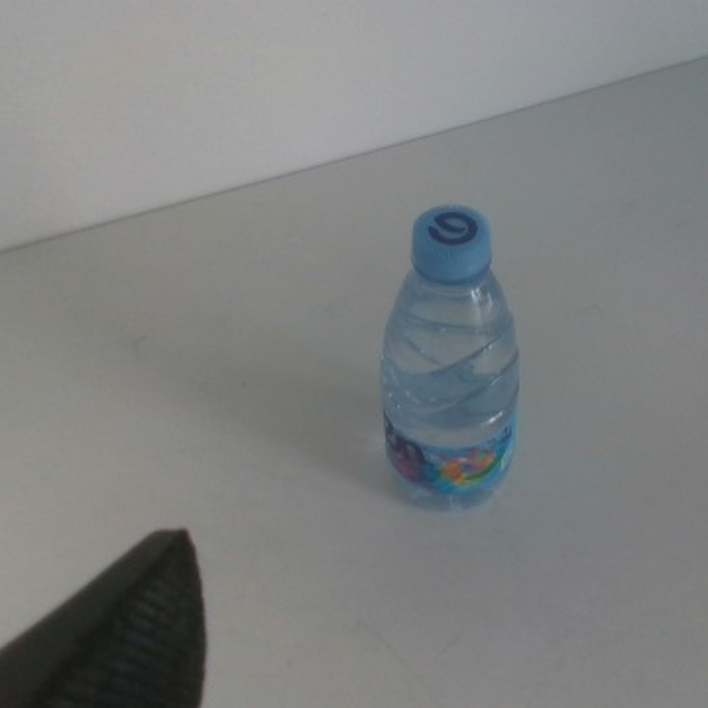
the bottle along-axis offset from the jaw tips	9 in
